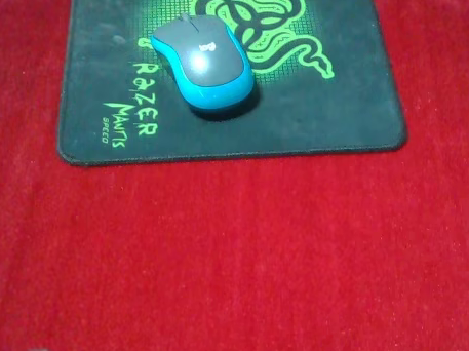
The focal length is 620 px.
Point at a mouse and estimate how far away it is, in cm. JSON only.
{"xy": [205, 56], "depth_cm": 43.1}
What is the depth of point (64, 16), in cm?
49.7
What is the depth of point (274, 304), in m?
0.376
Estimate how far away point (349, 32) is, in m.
0.503
